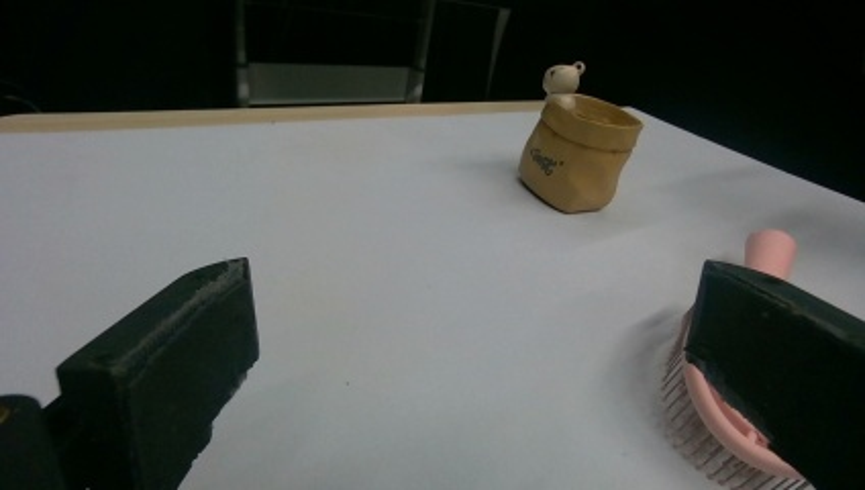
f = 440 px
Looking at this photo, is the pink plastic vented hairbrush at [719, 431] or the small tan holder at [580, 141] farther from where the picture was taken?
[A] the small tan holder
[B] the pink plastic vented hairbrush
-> A
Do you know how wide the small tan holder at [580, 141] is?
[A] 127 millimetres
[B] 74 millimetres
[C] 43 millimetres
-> B
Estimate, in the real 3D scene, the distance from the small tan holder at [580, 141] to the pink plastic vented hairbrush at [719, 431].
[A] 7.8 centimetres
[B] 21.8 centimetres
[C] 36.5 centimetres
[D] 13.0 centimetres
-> B
